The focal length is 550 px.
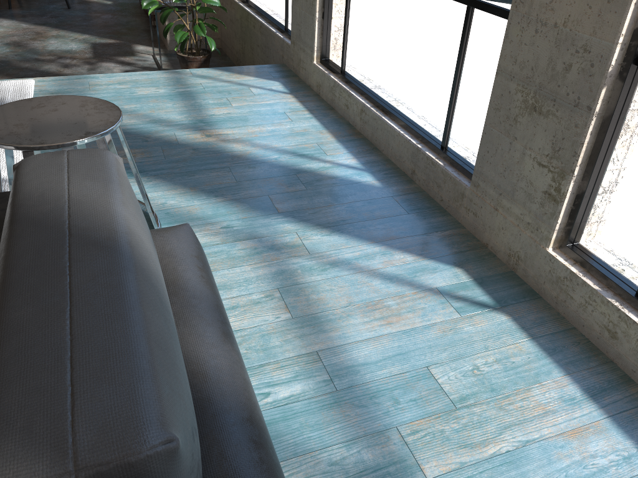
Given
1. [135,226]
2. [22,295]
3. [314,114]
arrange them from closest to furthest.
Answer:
[22,295], [135,226], [314,114]

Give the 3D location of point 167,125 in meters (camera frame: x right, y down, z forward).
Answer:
(-0.83, -0.62, 3.04)

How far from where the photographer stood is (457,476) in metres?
1.32

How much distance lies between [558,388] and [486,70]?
1.20m

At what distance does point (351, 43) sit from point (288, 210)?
4.46ft

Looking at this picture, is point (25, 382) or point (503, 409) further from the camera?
point (503, 409)

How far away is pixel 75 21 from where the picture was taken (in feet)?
22.2

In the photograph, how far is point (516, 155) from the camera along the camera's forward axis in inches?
76.1

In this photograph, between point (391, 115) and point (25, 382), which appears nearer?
point (25, 382)

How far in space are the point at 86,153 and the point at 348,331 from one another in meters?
0.95

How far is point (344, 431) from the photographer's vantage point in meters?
1.41

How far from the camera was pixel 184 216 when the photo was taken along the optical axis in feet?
7.38

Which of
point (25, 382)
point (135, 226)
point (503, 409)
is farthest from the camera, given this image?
point (503, 409)

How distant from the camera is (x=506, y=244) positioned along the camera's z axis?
6.76 feet

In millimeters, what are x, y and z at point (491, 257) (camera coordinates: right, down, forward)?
(662, 70, 2115)

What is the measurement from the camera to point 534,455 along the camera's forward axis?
138 cm

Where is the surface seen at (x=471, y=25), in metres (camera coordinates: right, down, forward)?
(0.60, -0.84, 2.16)

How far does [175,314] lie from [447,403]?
2.58 ft

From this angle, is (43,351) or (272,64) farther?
(272,64)

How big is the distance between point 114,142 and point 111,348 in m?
2.36

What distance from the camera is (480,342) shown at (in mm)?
1719

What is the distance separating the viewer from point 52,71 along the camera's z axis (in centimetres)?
512

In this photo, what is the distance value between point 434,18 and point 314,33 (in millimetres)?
1279
